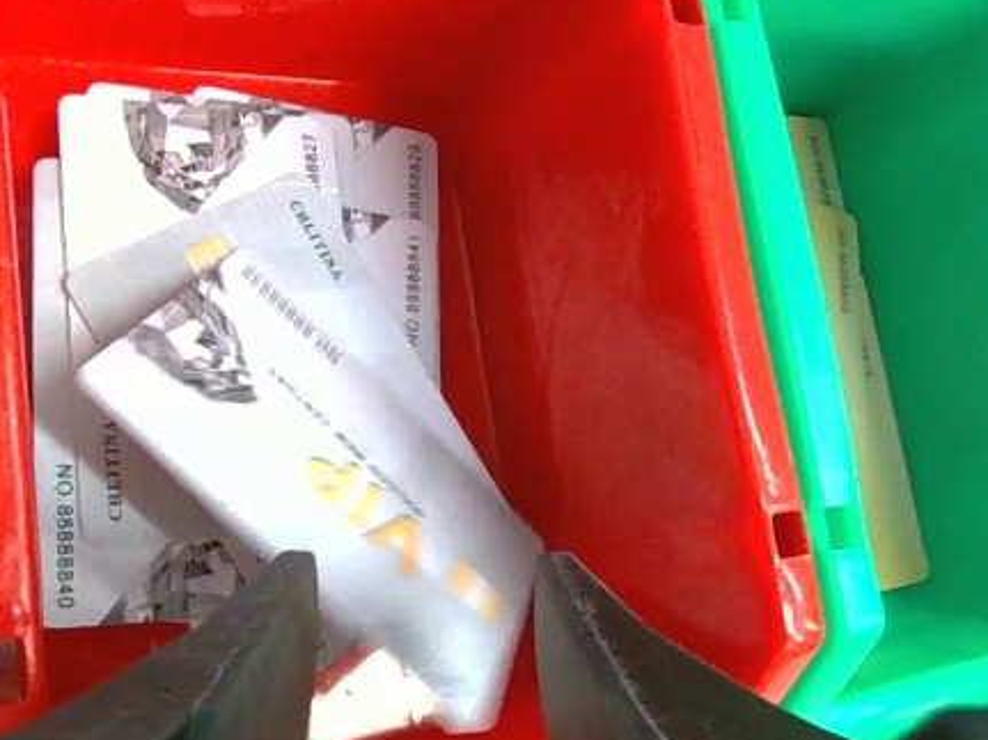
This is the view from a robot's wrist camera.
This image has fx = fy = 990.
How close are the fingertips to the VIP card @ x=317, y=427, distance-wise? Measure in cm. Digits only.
3.6

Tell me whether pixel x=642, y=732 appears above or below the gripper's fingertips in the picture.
below

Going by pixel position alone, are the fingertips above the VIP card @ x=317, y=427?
no

